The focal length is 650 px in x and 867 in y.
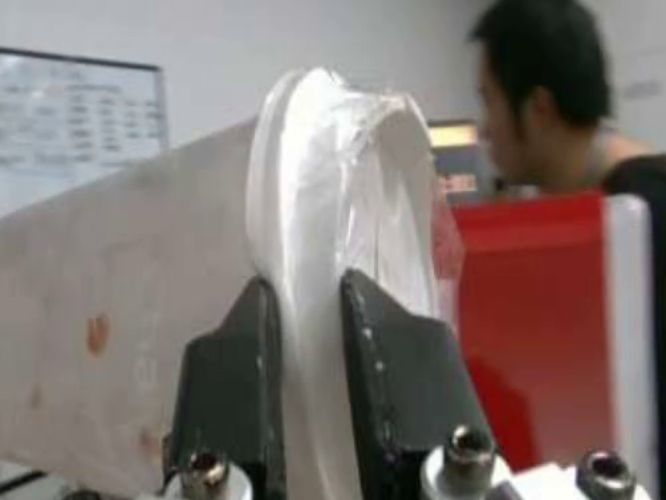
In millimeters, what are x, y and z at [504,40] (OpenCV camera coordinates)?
(292, -271, 1163)

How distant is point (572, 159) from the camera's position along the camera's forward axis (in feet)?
3.876

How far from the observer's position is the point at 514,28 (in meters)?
1.154

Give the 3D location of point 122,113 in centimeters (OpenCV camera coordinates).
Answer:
(-95.6, -46.5, 283.2)

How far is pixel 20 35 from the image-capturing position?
2.532 m

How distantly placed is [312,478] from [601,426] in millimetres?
321

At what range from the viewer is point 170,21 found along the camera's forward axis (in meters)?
3.195

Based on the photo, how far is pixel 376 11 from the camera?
15.579 feet

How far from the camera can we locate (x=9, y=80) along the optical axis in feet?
7.859

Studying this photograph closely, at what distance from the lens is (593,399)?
40.1cm

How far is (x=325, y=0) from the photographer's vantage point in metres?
4.271

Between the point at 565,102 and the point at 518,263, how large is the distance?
81.6 centimetres

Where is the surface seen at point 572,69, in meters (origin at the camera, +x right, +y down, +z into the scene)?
(0.395, -0.226, 1.137)

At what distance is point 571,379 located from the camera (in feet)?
1.325

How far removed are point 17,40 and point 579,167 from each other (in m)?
2.251
